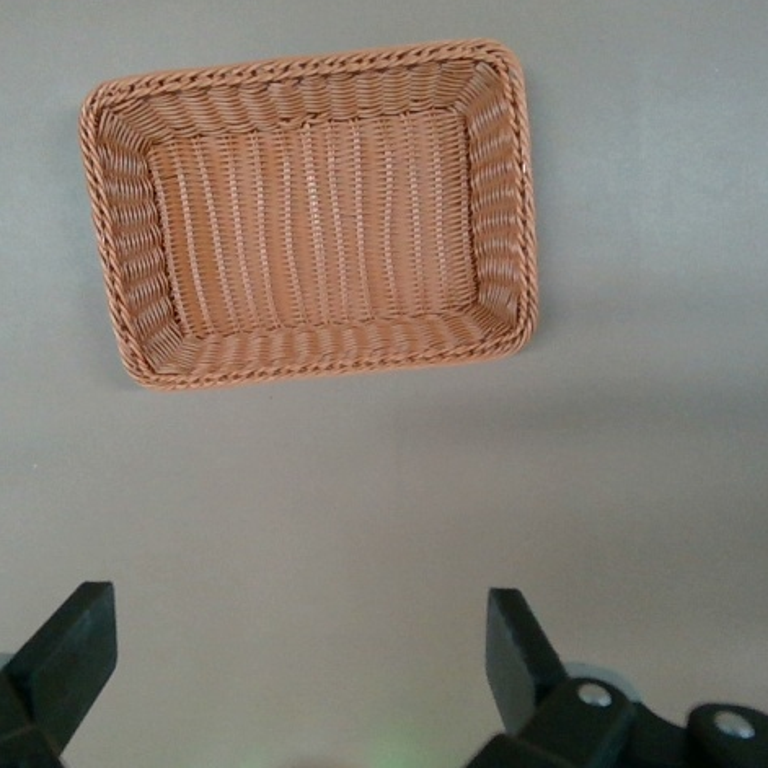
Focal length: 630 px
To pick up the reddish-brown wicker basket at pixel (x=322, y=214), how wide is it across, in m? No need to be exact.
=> 0.24 m.
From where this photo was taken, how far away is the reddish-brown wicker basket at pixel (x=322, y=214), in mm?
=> 552 mm.
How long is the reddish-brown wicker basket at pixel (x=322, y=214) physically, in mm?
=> 342 mm.
